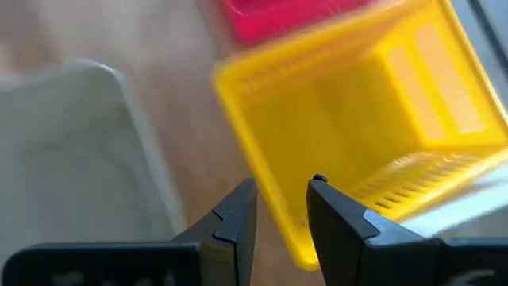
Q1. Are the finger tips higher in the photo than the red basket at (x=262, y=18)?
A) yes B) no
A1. B

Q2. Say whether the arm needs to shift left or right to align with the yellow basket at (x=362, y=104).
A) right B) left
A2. A

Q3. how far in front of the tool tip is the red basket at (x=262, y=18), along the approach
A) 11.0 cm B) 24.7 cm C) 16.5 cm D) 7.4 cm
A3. C

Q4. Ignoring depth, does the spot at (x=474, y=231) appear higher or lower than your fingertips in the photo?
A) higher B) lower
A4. B

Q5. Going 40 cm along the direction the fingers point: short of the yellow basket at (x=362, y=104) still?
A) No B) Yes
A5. A

